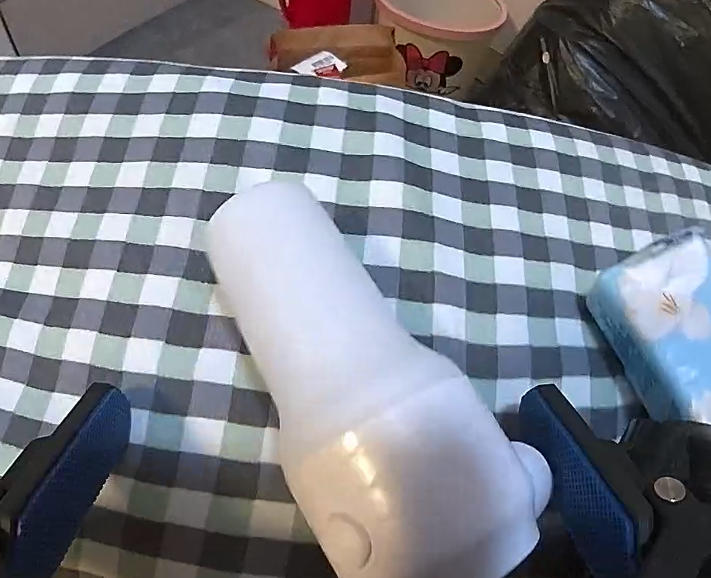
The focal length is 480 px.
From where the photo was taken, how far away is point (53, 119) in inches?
5.43

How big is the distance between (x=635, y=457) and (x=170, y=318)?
0.121 meters

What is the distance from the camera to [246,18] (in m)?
0.991

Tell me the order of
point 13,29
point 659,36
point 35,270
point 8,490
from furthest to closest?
point 13,29 > point 659,36 > point 35,270 > point 8,490

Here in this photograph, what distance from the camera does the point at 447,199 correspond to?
147mm

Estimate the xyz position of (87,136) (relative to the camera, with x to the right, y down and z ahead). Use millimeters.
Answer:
(-91, -51, 138)

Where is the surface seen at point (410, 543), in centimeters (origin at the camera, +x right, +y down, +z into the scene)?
(1.0, 4.3, 7.2)

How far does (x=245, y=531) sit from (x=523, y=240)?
116 mm

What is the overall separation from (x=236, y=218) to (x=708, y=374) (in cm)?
13.2

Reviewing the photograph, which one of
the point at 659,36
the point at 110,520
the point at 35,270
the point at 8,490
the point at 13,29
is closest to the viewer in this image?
the point at 8,490

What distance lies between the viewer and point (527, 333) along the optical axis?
0.430 ft

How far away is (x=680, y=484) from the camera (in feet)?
0.230

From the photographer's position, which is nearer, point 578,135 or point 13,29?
point 578,135

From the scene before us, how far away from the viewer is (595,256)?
0.484 feet

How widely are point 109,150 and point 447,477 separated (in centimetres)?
13.8

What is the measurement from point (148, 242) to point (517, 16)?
2.846 feet

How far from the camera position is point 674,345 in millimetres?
110

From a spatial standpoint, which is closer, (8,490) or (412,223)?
(8,490)

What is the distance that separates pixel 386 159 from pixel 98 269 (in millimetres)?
95

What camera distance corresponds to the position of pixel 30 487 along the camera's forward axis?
0.065m

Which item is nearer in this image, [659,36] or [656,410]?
[656,410]

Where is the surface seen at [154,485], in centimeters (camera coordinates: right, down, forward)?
(-4.8, 4.9, 10.2)

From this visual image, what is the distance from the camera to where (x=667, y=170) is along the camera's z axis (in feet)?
0.556
